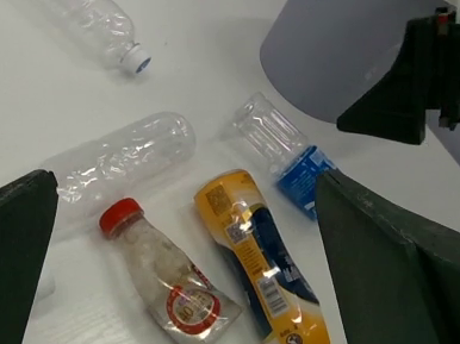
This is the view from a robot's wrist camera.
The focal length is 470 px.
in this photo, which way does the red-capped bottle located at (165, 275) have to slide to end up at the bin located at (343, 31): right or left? right
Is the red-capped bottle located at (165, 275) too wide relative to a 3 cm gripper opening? yes
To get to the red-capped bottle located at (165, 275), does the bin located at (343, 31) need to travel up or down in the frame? down
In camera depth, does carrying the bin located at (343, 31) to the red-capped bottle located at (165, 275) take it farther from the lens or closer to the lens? closer
